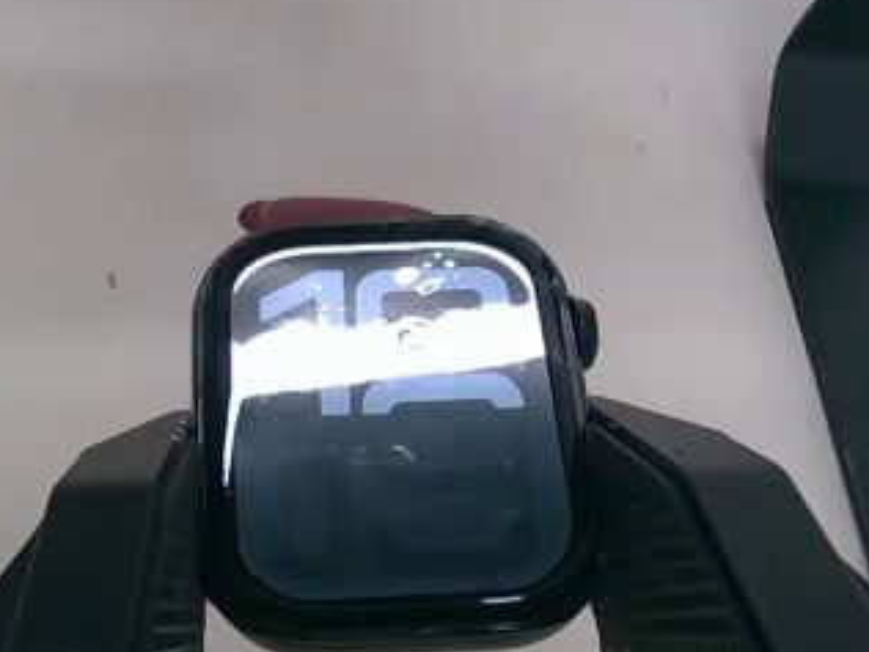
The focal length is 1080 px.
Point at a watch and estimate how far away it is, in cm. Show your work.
Location: (391, 403)
Edges: (199, 436), (578, 436)
Size in the image = 578 - 199 = 379 px
Physical size ≈ 3.3 cm
Depth = focal length × physical size / size in the image = 1080 × 3.3 / 379 = 9.4 cm
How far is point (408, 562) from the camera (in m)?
0.088
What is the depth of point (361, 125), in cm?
23.0
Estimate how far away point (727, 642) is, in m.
0.064
